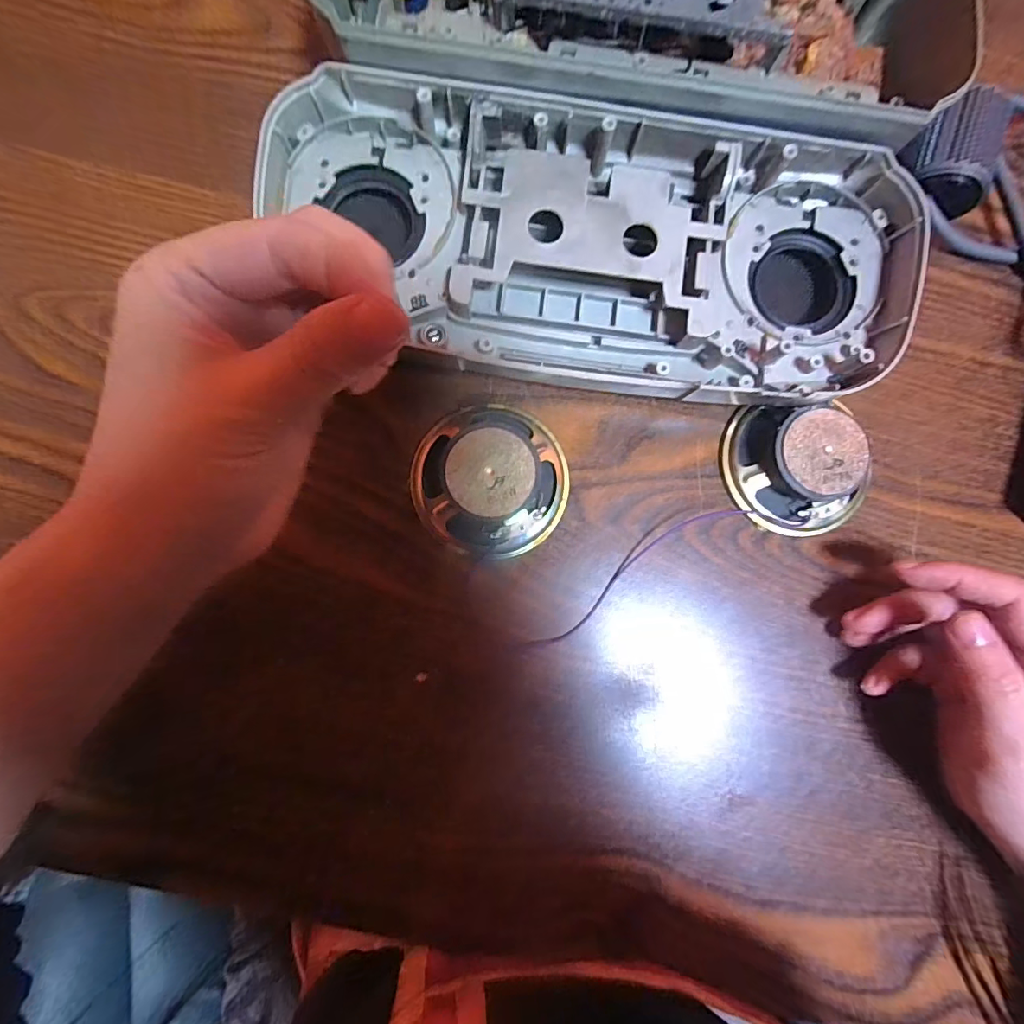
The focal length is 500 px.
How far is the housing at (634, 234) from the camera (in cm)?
22.8
